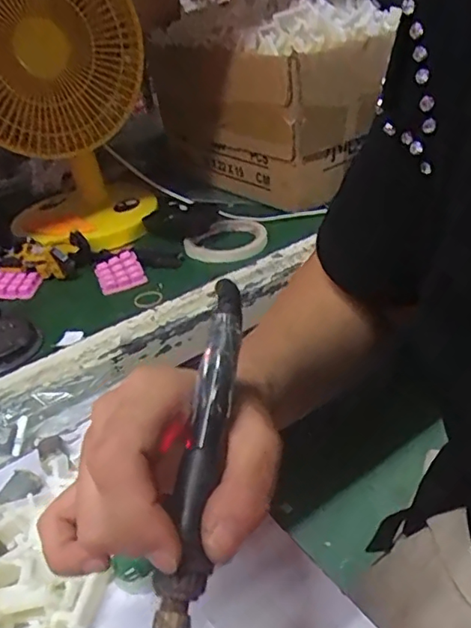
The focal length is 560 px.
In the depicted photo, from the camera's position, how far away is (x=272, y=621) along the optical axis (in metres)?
0.295

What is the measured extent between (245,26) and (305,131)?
14.3 cm

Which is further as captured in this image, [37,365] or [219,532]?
[37,365]

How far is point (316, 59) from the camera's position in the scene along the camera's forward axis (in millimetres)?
659

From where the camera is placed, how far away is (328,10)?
0.694 m

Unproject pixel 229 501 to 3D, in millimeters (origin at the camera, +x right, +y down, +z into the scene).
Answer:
(-2, 69, 199)

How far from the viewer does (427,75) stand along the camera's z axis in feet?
0.885

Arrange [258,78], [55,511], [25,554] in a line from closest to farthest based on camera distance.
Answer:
[55,511] < [25,554] < [258,78]

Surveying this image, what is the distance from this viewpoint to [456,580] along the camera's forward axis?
34.7 cm

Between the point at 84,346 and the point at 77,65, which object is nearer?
the point at 84,346

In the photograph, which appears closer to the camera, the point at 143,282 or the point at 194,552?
the point at 194,552

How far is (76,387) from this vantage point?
477mm

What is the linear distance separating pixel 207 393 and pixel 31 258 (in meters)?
0.517

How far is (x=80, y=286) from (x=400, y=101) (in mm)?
474

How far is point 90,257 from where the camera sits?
2.261 ft

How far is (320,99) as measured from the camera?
0.682m

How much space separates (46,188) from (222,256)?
1.272 feet

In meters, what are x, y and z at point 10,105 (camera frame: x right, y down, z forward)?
(-0.244, -0.222, 0.648)

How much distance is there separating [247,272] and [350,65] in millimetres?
290

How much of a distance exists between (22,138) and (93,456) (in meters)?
0.537

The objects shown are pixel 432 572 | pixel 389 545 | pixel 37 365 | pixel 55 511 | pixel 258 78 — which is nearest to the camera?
pixel 55 511

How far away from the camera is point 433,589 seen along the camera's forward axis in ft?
1.165

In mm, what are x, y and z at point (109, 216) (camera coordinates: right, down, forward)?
(-163, -124, 757)
